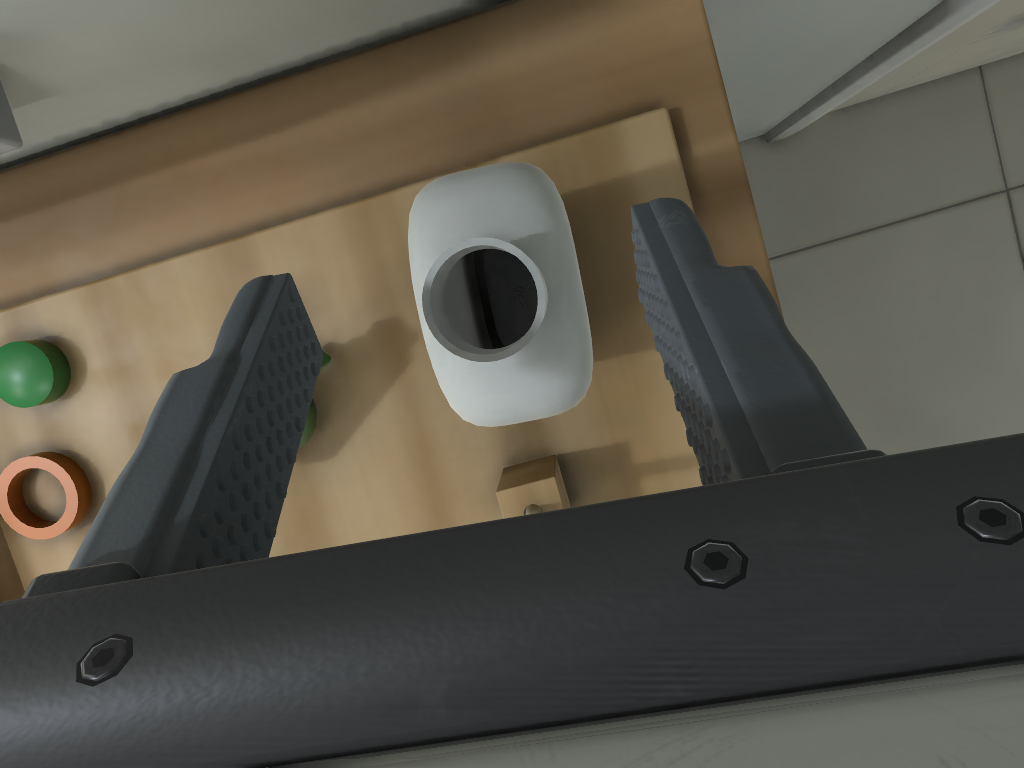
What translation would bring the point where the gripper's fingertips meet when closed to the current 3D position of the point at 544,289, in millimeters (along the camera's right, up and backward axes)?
(15, 0, -7)

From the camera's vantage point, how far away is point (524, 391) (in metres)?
0.196

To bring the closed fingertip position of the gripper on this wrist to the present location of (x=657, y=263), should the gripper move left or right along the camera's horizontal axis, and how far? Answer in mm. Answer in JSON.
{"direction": "right", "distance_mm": 32}

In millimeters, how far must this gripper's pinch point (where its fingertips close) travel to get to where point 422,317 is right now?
46

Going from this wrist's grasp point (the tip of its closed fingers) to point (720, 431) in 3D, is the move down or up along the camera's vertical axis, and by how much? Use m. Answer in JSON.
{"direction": "down", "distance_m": 0.025}

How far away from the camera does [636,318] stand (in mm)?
326

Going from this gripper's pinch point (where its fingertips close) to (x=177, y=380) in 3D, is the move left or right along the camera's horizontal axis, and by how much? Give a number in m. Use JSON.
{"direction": "left", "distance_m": 0.044}

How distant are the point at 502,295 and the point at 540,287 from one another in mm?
167

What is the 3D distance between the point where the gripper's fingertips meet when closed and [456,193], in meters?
0.050

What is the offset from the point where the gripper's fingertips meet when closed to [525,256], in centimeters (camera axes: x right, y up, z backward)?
(1.1, 0.6, -0.6)

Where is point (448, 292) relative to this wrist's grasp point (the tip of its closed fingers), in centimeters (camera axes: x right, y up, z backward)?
(-1.3, 1.2, -11.5)

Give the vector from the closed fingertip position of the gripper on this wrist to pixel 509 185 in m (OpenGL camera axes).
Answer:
(0.008, 0.030, -0.040)

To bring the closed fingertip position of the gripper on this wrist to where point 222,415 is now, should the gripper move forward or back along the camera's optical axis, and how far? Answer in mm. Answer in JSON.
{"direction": "back", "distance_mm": 38}

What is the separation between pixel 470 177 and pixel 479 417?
6.2cm

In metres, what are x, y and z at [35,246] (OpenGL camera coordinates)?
(-0.215, 0.062, -0.348)

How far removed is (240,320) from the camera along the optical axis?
134 mm

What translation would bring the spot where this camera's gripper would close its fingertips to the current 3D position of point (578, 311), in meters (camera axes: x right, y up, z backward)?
(0.025, -0.002, -0.041)

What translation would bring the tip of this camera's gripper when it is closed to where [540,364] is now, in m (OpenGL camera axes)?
(0.016, -0.015, -0.041)

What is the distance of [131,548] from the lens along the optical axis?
0.092 meters
